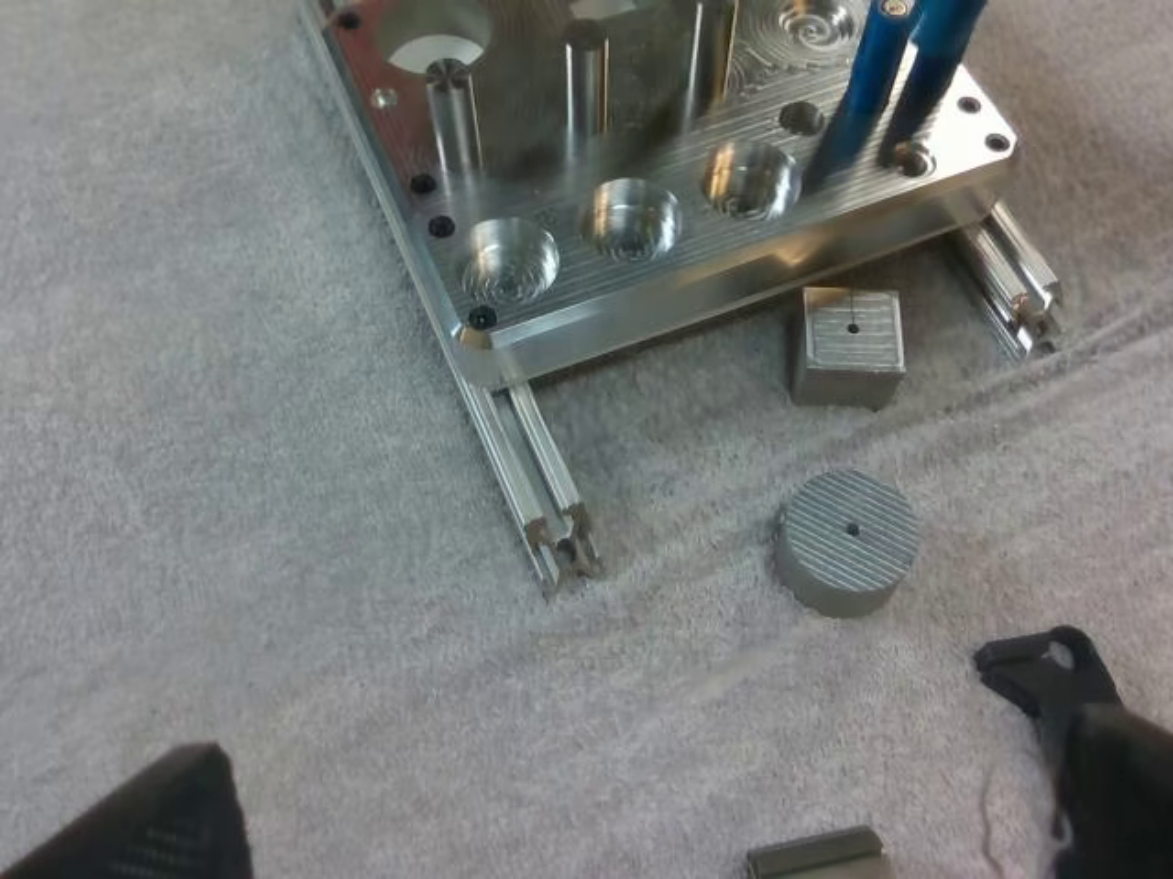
gripper aperture needed for the round grooved disc? Probably around 5 cm.
gripper aperture needed for the square metal block at 849,334? Probably around 4 cm.
how big is the cylinder at 449,81 lengthwise 4 cm or so.
I want to know how far the cylinder at 449,81 is from the camera. The camera is 41 cm from the cylinder at 449,81.
